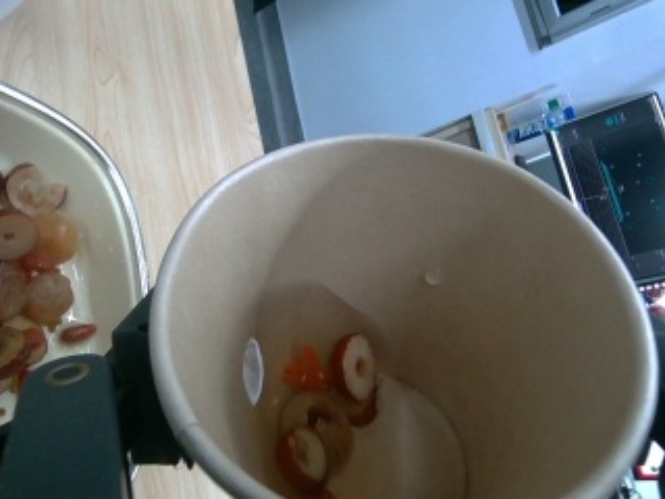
**Question:** From where this photo was taken, how far away is the spot at (587, 294), in m? Round it.
**Answer:** 0.08 m.

**Question:** camera to the spot at (626, 77) distance pls
Answer in m. Round it.
**Answer:** 1.36 m.

**Question:** At what distance from the camera does the spot at (248, 279) appear, in m? Round it.
**Answer:** 0.10 m.

**Question:** camera to the spot at (96, 136) distance pls
Answer in m. Round it.
**Answer:** 0.32 m.

**Question:** Camera-to-spot at (472, 69) range, in m? Round it.
**Answer:** 1.39 m.

**Question:** What's the distance to the spot at (92, 312) from the camera position, in m? Round it.
**Answer:** 0.17 m.

**Question:** Find the depth of the spot at (146, 177). Answer in m. Round it.
**Answer:** 0.35 m.

